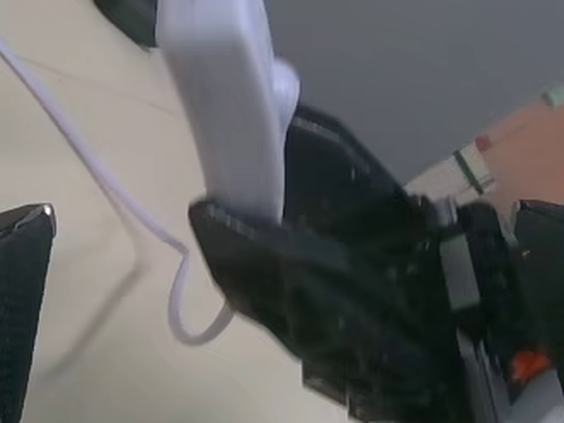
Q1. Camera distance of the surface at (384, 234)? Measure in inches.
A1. 6.9 inches

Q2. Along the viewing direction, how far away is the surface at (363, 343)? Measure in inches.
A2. 5.5 inches

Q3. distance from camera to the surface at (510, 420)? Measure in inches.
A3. 5.9 inches

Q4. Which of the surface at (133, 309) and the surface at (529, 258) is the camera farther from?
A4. The surface at (133, 309)

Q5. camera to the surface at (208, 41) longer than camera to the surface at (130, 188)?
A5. No

